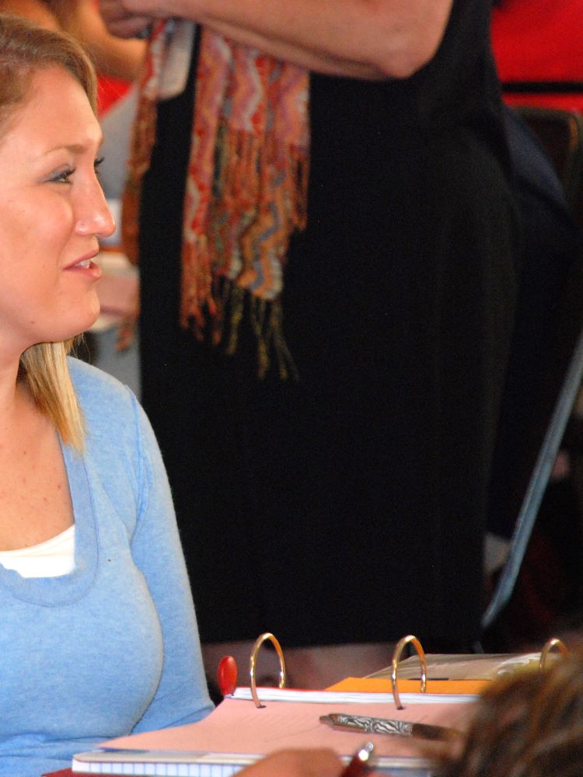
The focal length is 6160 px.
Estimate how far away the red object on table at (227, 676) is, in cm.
386.3
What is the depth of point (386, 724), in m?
3.771
